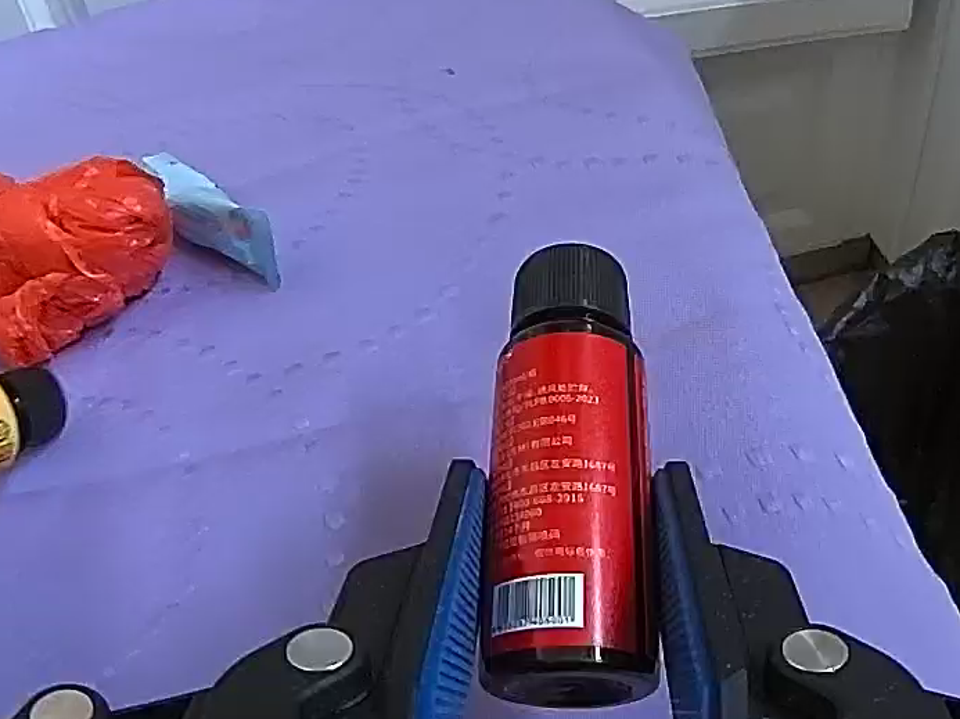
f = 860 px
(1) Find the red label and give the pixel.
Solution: (567, 481)
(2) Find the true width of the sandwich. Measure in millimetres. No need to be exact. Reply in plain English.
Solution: I can't see the sandwich here.
